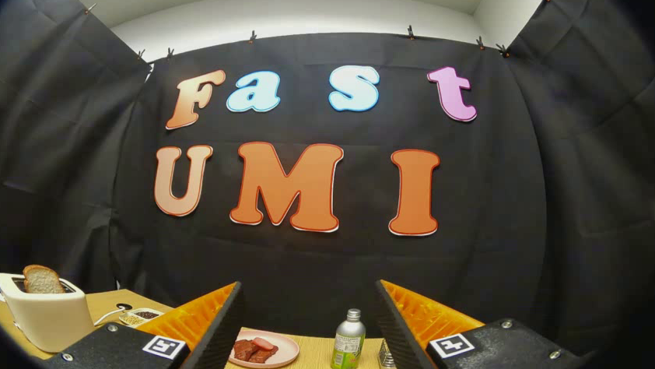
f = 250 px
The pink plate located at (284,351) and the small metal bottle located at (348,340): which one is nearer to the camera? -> the small metal bottle
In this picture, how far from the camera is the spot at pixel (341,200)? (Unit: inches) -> ~31.5 inches
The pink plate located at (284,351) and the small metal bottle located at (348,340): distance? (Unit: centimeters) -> ~20.4 centimeters
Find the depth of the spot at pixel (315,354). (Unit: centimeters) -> ~48.9 centimeters
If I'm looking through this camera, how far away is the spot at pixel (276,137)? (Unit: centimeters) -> ~90.6 centimeters
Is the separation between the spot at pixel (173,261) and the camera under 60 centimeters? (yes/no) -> no
